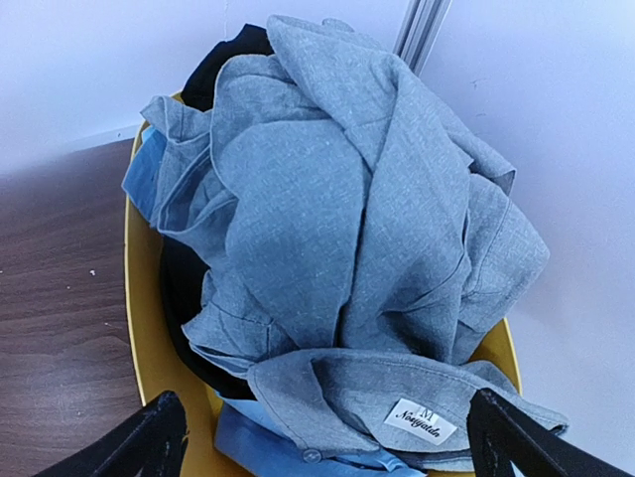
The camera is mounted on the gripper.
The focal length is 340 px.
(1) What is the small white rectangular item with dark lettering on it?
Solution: It is a clothing label.
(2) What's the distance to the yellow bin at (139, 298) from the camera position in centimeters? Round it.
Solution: ~17 centimeters.
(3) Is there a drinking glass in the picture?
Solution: No, there isn't.
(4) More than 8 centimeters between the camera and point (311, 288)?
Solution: Yes.
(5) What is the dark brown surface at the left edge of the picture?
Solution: It is a wood-grain surface, like a floor or tabletop.
